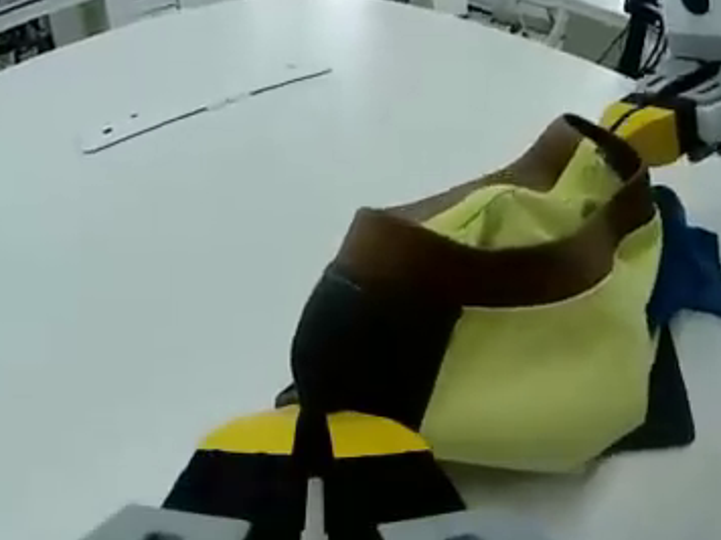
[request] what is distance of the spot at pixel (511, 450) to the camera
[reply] Roughly 0.118 metres.
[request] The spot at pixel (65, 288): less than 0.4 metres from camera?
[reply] Yes.
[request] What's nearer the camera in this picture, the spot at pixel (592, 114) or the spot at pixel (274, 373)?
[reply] Closer: the spot at pixel (274, 373)
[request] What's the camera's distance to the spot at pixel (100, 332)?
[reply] It's roughly 0.186 metres from the lens.
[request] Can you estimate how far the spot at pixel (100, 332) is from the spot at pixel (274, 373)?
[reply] The distance is about 0.093 metres.
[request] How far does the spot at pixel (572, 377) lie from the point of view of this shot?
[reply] Roughly 0.115 metres from the viewpoint.
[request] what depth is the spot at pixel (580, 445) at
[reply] It's about 0.118 metres away.
